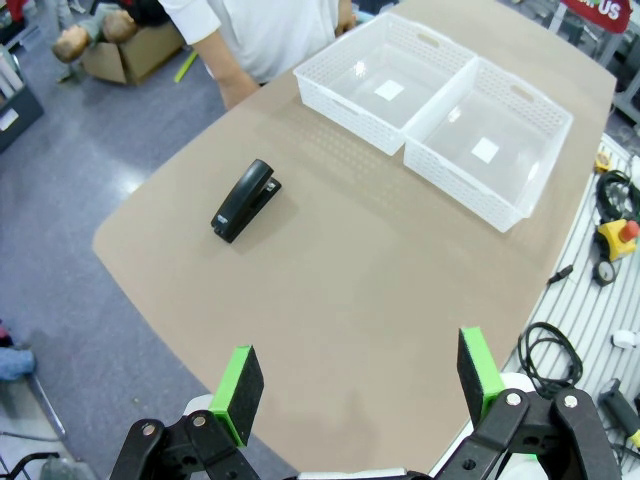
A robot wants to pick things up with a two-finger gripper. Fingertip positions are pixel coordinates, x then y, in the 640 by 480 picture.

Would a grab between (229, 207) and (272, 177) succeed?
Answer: No

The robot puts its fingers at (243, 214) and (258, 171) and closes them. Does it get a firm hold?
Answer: No

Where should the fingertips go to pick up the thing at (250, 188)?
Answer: [[225, 192], [262, 213]]

